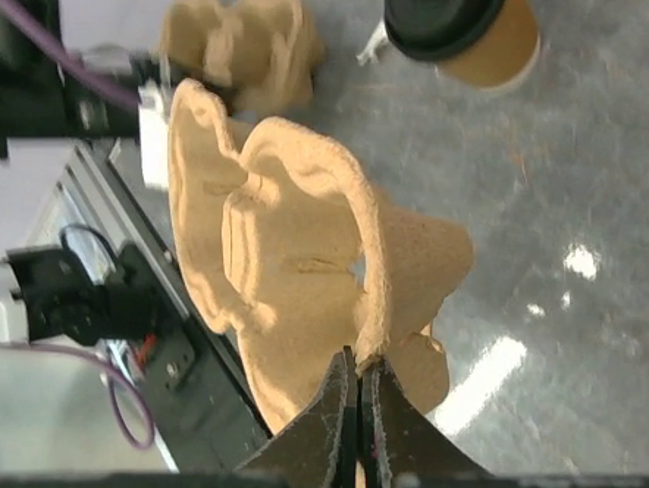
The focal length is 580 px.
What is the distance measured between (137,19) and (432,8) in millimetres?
544

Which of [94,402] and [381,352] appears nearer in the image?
[381,352]

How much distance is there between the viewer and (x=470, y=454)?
391 millimetres

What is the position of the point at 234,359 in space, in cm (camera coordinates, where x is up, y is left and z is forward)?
(-11.3, 8.8, 56.5)

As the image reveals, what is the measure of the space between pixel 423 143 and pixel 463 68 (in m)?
0.090

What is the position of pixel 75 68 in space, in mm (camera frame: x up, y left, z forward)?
(124, 177, 433)

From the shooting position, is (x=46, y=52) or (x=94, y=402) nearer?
(x=46, y=52)

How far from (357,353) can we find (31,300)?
1.562ft

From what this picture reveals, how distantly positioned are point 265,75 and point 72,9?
34.0cm

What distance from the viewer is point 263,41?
52.8 centimetres

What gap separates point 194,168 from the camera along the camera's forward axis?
252 millimetres

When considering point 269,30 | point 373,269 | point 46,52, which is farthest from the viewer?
point 269,30

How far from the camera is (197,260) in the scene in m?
0.260

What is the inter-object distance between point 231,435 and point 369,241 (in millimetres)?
466

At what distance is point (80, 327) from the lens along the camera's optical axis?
0.566 metres

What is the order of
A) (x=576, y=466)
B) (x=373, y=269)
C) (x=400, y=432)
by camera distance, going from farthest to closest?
(x=576, y=466) > (x=373, y=269) > (x=400, y=432)

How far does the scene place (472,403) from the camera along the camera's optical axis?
0.397 metres

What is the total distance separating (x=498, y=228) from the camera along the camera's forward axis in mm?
408

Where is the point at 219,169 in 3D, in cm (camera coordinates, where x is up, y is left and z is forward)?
(3.0, 4.3, 24.4)

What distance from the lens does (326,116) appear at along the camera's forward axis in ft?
1.767

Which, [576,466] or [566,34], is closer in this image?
[576,466]

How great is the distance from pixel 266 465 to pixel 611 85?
1.252 ft

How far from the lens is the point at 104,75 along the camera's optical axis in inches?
17.72
